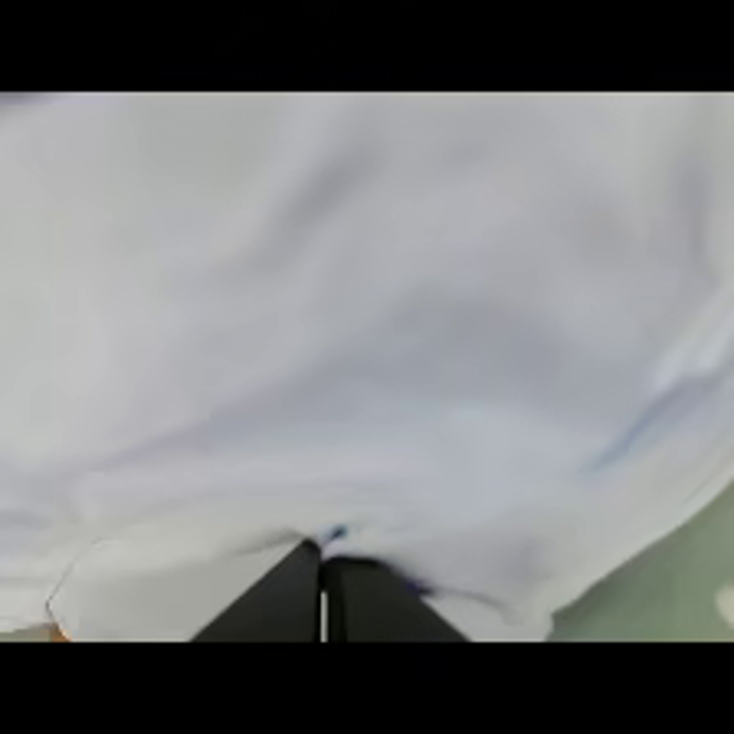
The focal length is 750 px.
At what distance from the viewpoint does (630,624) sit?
0.789ft

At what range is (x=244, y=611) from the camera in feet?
0.469

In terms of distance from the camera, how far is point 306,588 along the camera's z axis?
0.156 meters

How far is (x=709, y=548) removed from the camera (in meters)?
0.227
